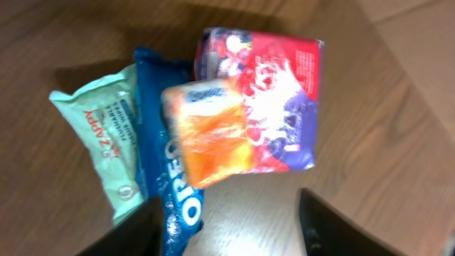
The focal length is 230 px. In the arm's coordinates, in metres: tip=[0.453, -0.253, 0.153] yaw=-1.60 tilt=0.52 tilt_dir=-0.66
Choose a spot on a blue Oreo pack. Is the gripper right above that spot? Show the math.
Blue Oreo pack: pixel (160, 174)
Spot straight below the gripper: (189, 171)
Error right in the picture: about -0.021 m
Error up in the picture: about -0.007 m
Picture right, in the arm's axes = (cos(yaw), sin(yaw)) = (cos(-1.60), sin(-1.60)) = (-0.029, -1.000)
Picture up, in the arm's axes = (-sin(yaw), cos(yaw)) = (1.000, -0.029)
Move = error right * picture right + error up * picture up = -0.021 * (-0.029, -1.000) + (-0.007) * (1.000, -0.029) = (-0.006, 0.021) m
New position = tip + move = (0.453, -0.253) + (-0.006, 0.021) = (0.447, -0.232) m
Length of the move = sqrt((-0.006)^2 + 0.021^2) = 0.022 m
Lined up (within 0.02 m)? 0.022 >= 0.02, so no
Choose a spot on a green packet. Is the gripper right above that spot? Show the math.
Green packet: pixel (98, 112)
Spot straight below the gripper: (189, 171)
Error right in the picture: about -0.069 m
Error up in the picture: about 0.045 m
Picture right, in the arm's axes = (cos(yaw), sin(yaw)) = (cos(-1.60), sin(-1.60)) = (-0.029, -1.000)
Picture up, in the arm's axes = (-sin(yaw), cos(yaw)) = (1.000, -0.029)
Move = error right * picture right + error up * picture up = -0.069 * (-0.029, -1.000) + 0.045 * (1.000, -0.029) = (0.047, 0.068) m
New position = tip + move = (0.453, -0.253) + (0.047, 0.068) = (0.500, -0.185) m
Length of the move = sqrt(0.047^2 + 0.068^2) = 0.083 m
Lined up (within 0.02 m)? 0.083 >= 0.02, so no
